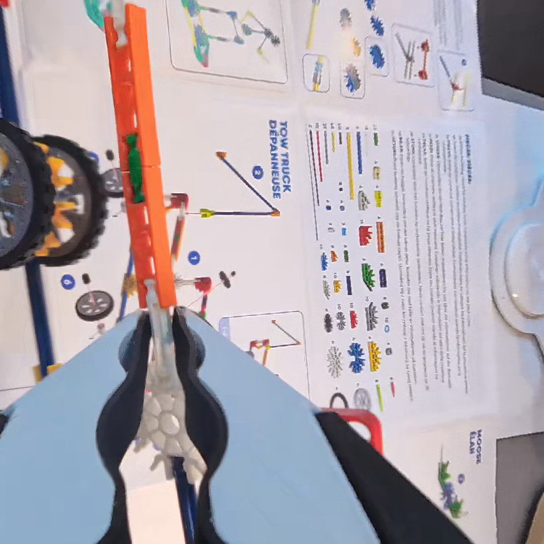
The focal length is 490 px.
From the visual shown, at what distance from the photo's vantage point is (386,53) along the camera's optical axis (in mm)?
339

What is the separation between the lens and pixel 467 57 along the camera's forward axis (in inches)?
14.97

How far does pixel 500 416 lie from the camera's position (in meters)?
0.36

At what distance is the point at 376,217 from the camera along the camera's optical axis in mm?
321

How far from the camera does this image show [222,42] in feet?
0.89

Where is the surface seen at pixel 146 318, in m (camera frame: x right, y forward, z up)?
(-0.034, 0.124, -0.013)

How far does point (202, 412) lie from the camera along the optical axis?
0.324 ft

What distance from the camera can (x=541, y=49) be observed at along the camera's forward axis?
1.430 feet

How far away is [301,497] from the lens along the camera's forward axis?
75 mm

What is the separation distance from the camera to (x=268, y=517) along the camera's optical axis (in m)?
0.07
